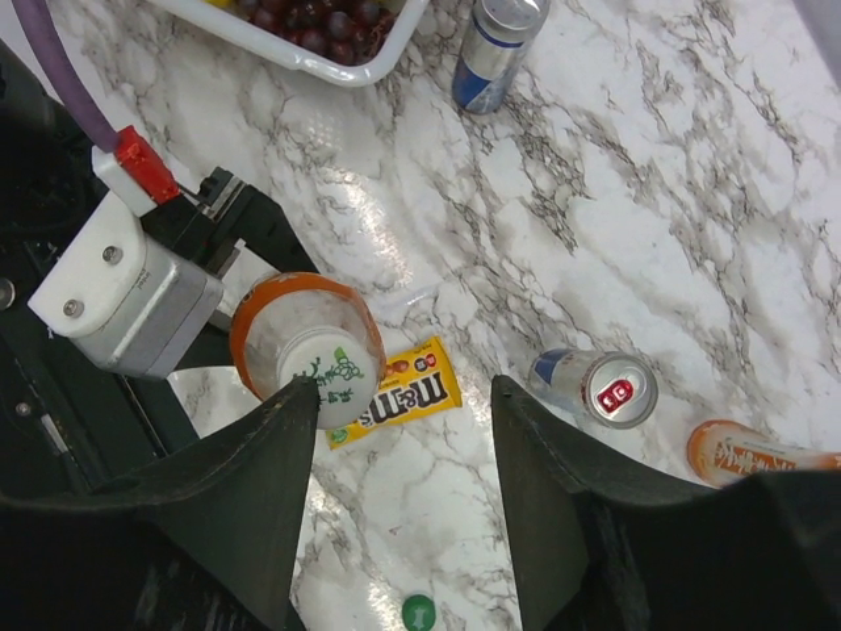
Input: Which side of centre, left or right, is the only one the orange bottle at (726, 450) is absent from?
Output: left
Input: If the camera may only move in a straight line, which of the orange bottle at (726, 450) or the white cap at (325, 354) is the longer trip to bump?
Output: the orange bottle
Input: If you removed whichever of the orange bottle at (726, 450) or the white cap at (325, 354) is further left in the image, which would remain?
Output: the orange bottle
